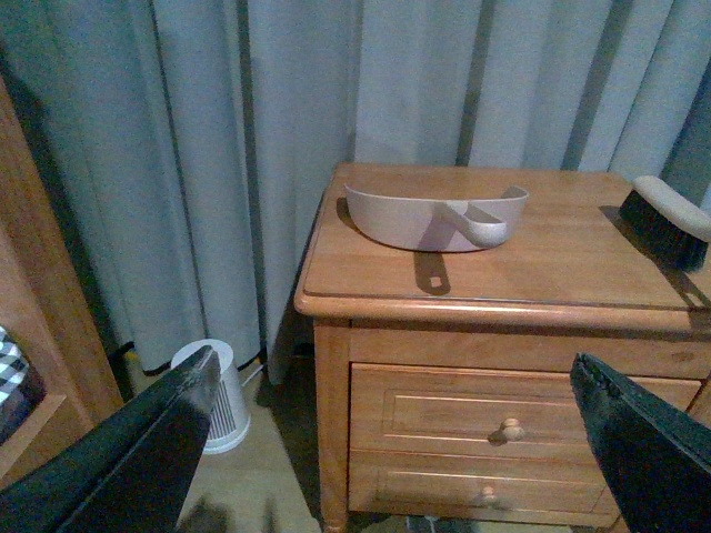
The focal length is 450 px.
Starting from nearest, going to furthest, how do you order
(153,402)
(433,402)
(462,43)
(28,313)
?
1. (153,402)
2. (28,313)
3. (433,402)
4. (462,43)

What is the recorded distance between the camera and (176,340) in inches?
38.06

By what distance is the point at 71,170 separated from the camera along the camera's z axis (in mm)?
766

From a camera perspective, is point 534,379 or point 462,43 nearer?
point 534,379

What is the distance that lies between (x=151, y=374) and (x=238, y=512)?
425 millimetres

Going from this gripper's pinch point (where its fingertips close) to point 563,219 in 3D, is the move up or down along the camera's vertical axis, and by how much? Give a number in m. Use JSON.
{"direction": "up", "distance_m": 0.092}

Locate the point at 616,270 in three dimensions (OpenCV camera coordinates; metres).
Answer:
(0.282, -0.002, 0.476)

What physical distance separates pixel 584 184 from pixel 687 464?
2.384ft

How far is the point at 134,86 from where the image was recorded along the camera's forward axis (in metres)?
0.70

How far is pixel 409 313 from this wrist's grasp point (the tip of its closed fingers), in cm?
32.2

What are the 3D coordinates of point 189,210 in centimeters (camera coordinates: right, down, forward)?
(-29.3, -10.9, 78.2)

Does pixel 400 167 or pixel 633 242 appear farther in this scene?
pixel 400 167

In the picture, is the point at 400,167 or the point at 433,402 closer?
the point at 433,402

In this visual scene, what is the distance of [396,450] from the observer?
0.55m

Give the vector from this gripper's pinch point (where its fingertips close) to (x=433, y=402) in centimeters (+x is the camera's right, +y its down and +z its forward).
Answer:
(8.0, 12.6, 39.7)

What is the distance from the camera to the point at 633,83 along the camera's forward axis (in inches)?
27.03

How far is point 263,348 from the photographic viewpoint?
985mm

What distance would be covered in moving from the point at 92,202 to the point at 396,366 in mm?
656

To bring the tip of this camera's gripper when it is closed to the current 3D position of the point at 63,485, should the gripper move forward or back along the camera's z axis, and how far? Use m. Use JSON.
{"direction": "back", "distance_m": 0.040}

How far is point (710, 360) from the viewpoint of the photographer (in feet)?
1.48

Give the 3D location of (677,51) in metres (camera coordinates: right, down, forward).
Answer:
(0.481, -0.329, 0.657)

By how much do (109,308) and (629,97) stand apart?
3.467 ft

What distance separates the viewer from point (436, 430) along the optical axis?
1.722ft

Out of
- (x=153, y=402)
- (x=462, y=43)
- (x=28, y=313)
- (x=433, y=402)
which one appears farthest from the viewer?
(x=462, y=43)

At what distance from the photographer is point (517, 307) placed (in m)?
0.42

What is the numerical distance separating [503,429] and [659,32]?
616mm
